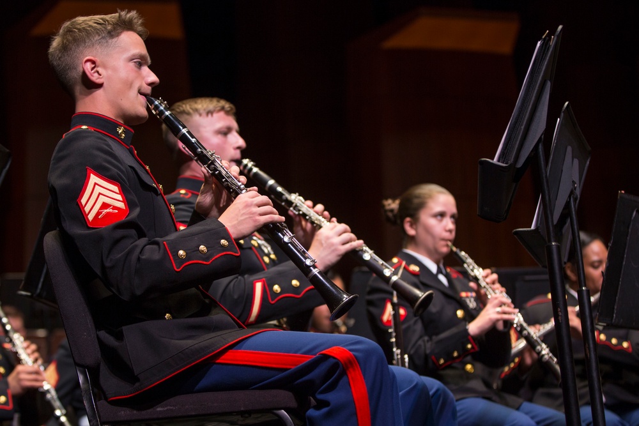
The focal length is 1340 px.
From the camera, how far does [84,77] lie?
3.70m

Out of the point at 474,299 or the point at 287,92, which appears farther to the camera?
the point at 287,92

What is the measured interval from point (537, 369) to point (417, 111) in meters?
6.72

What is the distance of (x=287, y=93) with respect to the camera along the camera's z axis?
1383cm

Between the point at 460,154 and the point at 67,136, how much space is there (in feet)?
33.2

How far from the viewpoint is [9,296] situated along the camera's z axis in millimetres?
8805

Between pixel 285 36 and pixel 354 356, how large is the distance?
35.8 feet

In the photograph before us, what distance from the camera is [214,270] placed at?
324 centimetres

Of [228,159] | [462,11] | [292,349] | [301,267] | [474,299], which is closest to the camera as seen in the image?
[292,349]

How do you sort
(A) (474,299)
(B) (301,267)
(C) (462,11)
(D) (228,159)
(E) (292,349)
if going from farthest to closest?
1. (C) (462,11)
2. (A) (474,299)
3. (D) (228,159)
4. (B) (301,267)
5. (E) (292,349)

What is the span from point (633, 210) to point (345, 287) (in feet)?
27.9

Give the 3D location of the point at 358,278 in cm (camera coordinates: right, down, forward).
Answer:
(21, 35, 732)

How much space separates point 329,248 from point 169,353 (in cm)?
131

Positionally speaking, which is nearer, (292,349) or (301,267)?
(292,349)

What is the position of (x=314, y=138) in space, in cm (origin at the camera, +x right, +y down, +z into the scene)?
(-5, -78, 1411)

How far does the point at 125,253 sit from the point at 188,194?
7.35 feet

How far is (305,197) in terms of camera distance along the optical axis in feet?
45.7

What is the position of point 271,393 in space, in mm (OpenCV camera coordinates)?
(-115, 432, 3209)

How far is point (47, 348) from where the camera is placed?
356 inches

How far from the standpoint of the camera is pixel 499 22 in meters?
12.8

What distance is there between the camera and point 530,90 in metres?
3.53

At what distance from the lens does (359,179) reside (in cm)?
1381

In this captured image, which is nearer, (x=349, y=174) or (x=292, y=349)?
(x=292, y=349)
